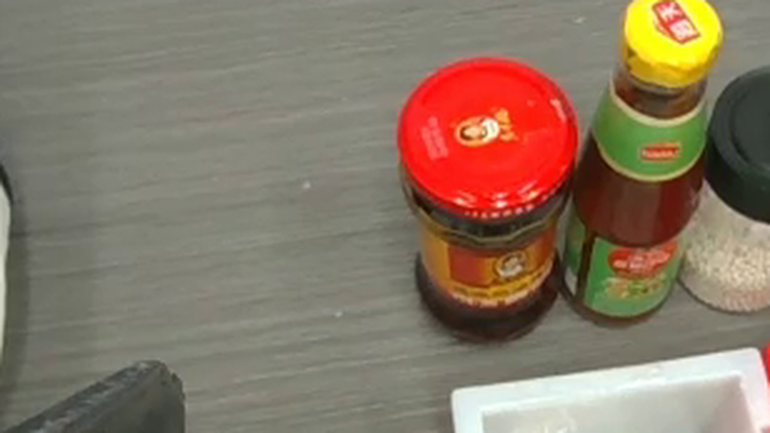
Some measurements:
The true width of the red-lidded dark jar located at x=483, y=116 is 0.055 m.
